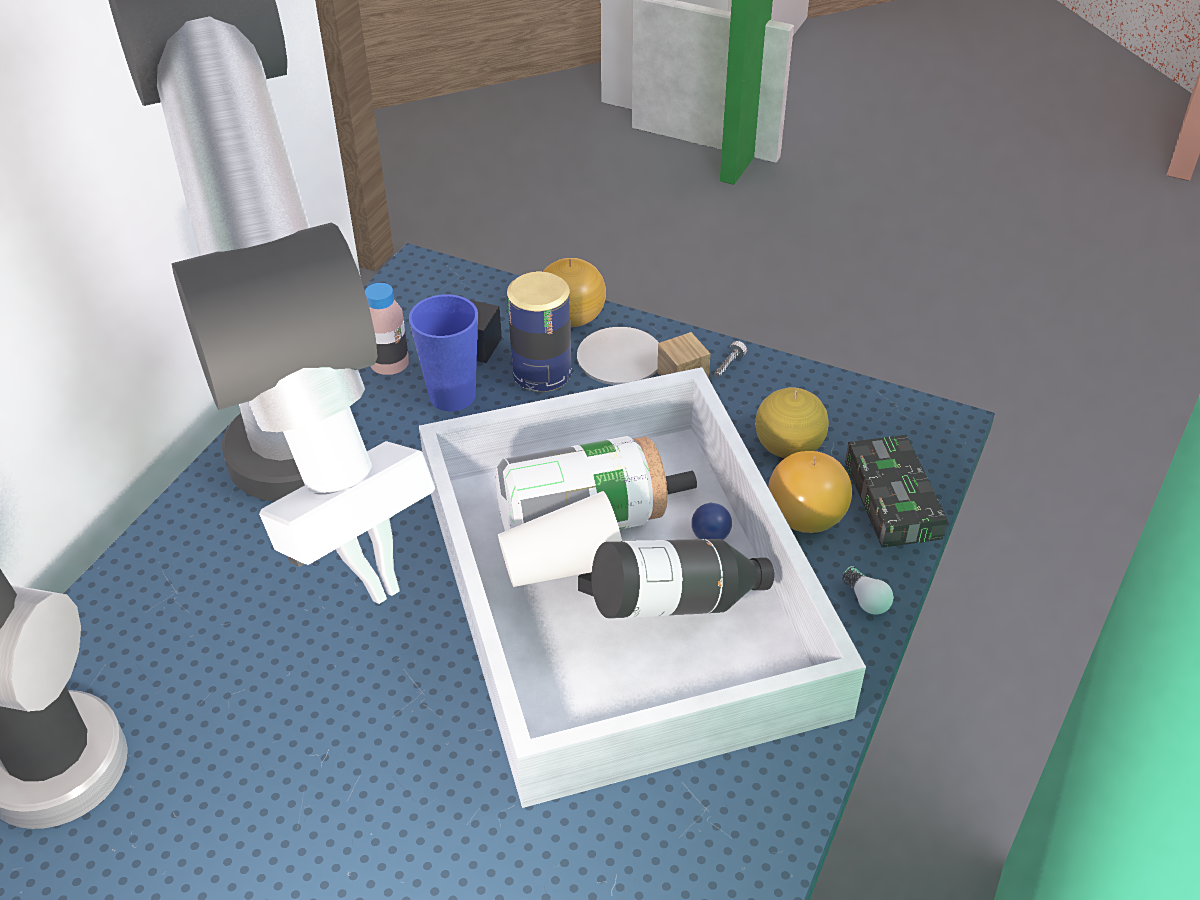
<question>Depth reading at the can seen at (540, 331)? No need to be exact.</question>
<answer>5 ft.</answer>
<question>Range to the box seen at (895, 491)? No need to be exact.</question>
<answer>4 ft.</answer>
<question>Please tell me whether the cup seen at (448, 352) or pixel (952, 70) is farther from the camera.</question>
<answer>Pixel (952, 70).</answer>
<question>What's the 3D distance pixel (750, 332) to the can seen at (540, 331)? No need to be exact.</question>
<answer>5 ft.</answer>
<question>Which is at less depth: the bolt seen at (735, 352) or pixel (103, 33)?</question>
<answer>Pixel (103, 33).</answer>
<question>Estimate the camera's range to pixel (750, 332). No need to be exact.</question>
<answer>9 ft.</answer>
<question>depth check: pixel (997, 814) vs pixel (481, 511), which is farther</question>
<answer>Pixel (997, 814).</answer>
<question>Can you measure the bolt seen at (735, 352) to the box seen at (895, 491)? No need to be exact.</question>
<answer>1 ft.</answer>
